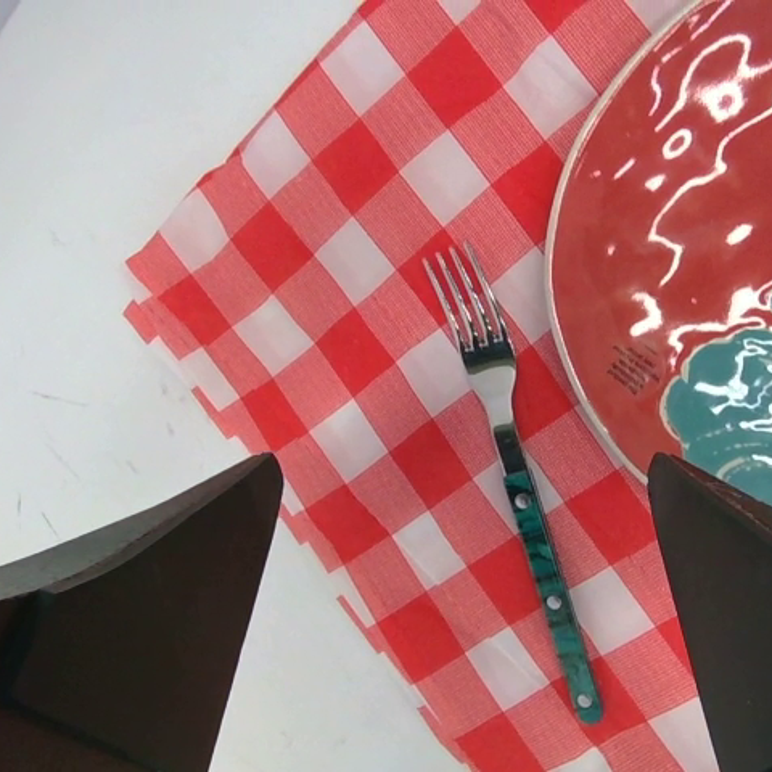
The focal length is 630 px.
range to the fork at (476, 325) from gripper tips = 14 centimeters.
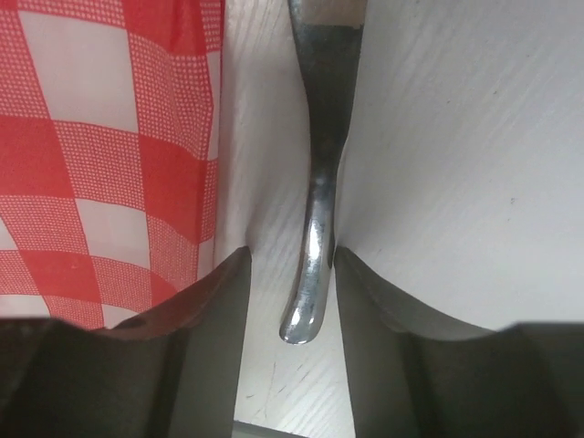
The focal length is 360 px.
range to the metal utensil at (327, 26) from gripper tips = 9 centimeters.
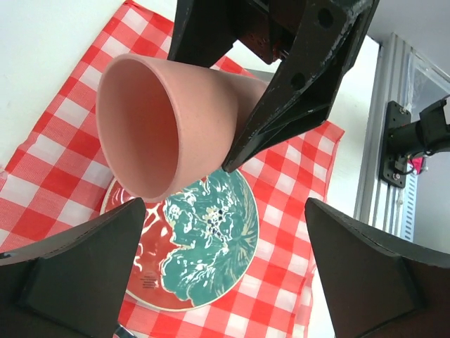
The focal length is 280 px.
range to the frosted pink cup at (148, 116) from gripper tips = 10 centimeters.
